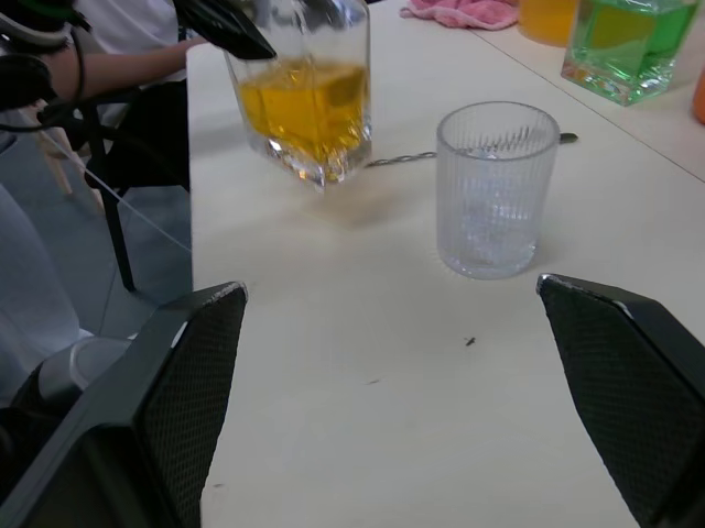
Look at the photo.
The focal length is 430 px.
### I'm trying to tell which is farther from the camera, point (199,358) or the long spoon seen at (408,157).
A) point (199,358) B) the long spoon seen at (408,157)
B

### What's the straight distance from the long spoon seen at (408,157) over to point (292,64)?
A) 156 millimeters B) 304 millimeters C) 591 millimeters D) 81 millimeters
A

### What is the distance between the camera and point (286,204)?
A) 374 millimeters B) 760 millimeters
A

### At what distance from the camera does point (522,59) appear?
A) 513 millimeters B) 852 millimeters
A

### point (648,39) further from lens than point (292,64)
A) Yes B) No
A

### How far would I have to move to get from point (286,204) to point (199,358) in a straight line?
A) 309 millimeters B) 183 millimeters
A

### Estimate the camera's range to point (679,414).
A) 110 millimeters B) 195 millimeters C) 62 millimeters
C

### Tell me the distance from the viewpoint to point (311,219).
A) 187 millimeters B) 357 millimeters
B

